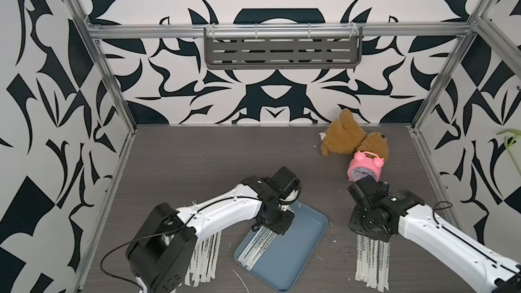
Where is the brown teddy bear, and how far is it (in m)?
(345, 135), 1.076 m
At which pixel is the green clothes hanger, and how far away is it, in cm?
(505, 134), 81.6 cm
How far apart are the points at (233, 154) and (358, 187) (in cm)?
55.6
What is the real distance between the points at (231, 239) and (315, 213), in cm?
27.2
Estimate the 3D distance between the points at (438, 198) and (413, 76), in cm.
44.9
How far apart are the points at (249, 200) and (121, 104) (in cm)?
81.2
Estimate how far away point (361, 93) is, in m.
1.16
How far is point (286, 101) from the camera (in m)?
1.18
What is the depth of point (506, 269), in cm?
44.3
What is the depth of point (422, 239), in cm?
54.2
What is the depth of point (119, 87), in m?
1.12
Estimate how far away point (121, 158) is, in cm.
119.3
